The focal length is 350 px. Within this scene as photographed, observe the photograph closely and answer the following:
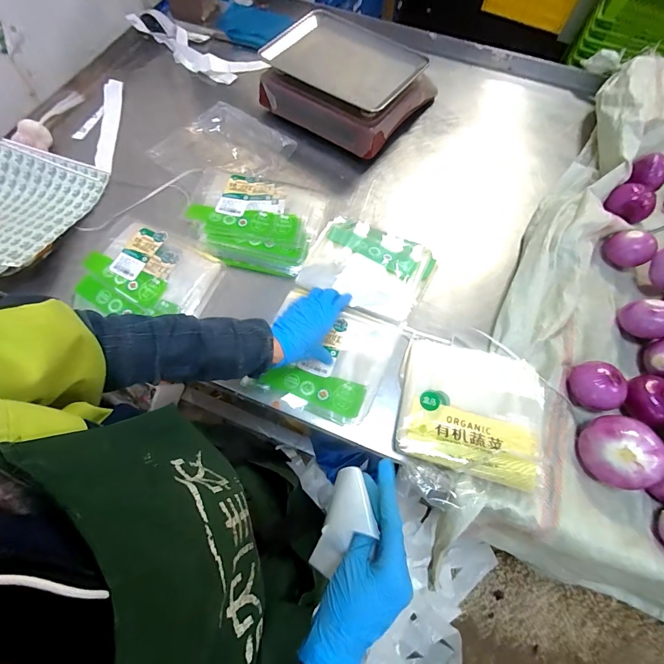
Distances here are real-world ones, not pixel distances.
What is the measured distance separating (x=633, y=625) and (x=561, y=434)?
125.8 cm

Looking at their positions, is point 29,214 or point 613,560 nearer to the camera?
point 613,560

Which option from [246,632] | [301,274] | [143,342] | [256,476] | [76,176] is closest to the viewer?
[246,632]

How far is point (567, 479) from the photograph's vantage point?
1.712 feet

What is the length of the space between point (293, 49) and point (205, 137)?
315 mm

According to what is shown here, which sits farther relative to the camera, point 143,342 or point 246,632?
point 143,342

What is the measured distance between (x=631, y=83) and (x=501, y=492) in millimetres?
964

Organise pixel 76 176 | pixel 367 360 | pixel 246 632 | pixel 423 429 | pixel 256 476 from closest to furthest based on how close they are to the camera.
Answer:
pixel 246 632 → pixel 256 476 → pixel 423 429 → pixel 367 360 → pixel 76 176

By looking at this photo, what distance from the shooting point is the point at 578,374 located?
0.582m

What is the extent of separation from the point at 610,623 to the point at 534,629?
0.267 m

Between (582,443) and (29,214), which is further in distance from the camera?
(29,214)

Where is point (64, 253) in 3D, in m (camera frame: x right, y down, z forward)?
(-0.549, -0.161, 0.725)

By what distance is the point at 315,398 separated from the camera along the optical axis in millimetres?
587

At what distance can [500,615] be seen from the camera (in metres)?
1.211

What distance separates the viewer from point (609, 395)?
22.00 inches

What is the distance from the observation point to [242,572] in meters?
0.294

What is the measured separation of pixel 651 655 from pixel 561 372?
53.65 inches

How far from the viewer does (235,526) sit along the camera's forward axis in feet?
0.959

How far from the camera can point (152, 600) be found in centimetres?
19.5

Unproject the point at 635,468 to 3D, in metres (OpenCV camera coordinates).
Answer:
(0.421, 0.190, 0.490)

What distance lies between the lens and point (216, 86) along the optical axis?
98.3 cm

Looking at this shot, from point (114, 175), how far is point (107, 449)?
29.53 inches

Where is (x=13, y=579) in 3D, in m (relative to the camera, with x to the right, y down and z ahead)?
(-0.127, 0.099, 0.141)
